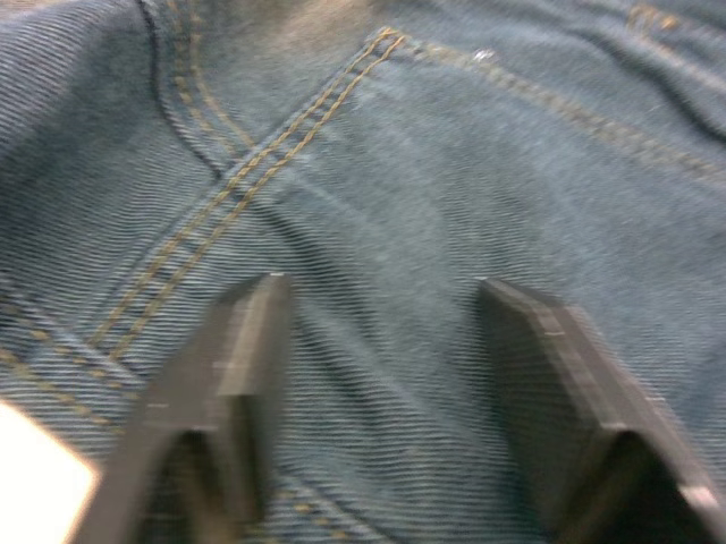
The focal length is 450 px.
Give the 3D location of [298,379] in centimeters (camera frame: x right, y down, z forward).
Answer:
(-1.2, 2.2, 9.0)

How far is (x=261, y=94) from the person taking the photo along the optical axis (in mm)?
124

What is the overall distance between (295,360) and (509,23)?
0.137 m

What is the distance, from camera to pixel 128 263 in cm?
9.5

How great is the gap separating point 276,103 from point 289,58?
0.063 ft

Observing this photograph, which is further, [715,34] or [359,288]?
[715,34]

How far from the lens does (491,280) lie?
95 mm

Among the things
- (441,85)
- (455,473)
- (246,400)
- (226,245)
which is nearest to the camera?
(246,400)

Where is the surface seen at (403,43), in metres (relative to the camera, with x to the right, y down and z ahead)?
(0.014, -0.074, 0.143)

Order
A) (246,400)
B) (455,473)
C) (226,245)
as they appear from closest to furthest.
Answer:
1. (246,400)
2. (455,473)
3. (226,245)

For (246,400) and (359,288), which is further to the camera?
(359,288)

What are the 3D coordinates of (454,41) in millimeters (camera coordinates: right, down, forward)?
(31, -76, 146)

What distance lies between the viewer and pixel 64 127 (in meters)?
0.092

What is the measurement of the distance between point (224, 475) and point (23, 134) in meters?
0.074

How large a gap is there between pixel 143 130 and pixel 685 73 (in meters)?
0.167

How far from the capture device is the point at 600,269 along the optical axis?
4.22 inches

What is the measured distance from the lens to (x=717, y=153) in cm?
13.0

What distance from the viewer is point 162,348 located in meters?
0.087

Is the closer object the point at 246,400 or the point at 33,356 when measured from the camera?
the point at 246,400

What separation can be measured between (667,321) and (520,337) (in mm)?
50

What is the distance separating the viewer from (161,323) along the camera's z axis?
0.295 ft

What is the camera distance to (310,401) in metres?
0.088

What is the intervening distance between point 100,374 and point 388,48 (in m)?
0.122
